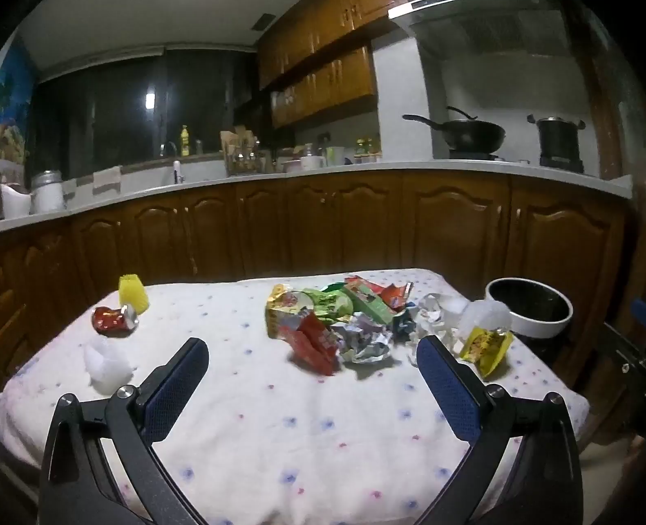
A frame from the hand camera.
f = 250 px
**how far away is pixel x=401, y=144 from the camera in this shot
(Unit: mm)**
Approximately 1218 millimetres.

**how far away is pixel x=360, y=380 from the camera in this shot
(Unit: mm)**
Approximately 268 millimetres.

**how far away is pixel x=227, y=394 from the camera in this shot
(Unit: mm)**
Approximately 247 millimetres.

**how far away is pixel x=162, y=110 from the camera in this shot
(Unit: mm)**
Approximately 1502 millimetres.

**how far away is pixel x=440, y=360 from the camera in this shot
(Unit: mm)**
Approximately 86 millimetres.

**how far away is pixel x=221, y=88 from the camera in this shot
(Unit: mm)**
Approximately 1773 millimetres.

